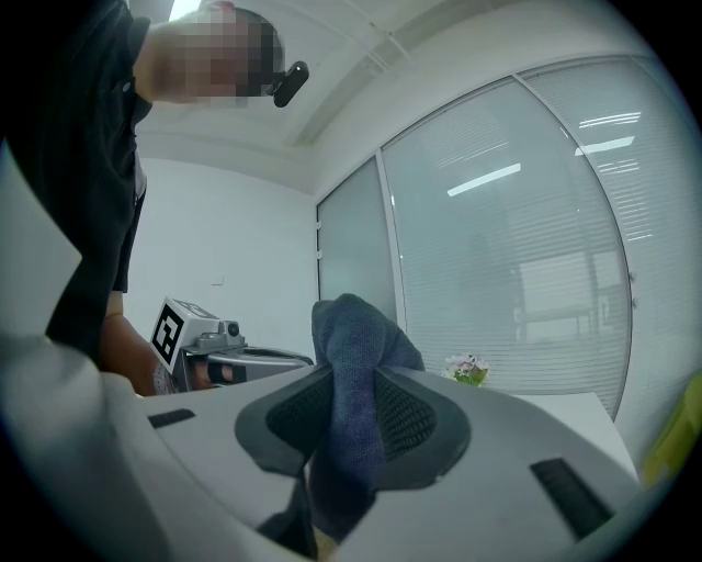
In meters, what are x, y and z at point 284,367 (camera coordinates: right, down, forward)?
(-0.061, 0.079, 0.135)

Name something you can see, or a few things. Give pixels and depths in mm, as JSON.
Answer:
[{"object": "cloth", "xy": [354, 373], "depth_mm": 95}]

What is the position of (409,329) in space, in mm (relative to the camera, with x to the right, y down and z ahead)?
(325, 280, 891)

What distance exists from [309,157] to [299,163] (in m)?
0.222

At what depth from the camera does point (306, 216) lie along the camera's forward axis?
67.39 inches

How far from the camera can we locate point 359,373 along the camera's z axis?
0.312 ft

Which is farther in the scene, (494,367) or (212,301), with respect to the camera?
(212,301)

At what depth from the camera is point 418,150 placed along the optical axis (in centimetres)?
84.2

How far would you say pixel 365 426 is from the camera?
8.4 cm

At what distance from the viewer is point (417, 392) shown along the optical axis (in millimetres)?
61

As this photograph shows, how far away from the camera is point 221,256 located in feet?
3.779

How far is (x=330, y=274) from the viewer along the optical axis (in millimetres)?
1513

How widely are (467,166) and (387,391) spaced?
3.318 feet

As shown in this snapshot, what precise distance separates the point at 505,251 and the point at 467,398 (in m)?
0.785

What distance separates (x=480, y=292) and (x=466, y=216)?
0.358 metres

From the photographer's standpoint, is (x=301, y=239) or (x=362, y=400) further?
(x=301, y=239)

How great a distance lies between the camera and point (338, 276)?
1.423m

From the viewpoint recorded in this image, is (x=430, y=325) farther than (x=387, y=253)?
No
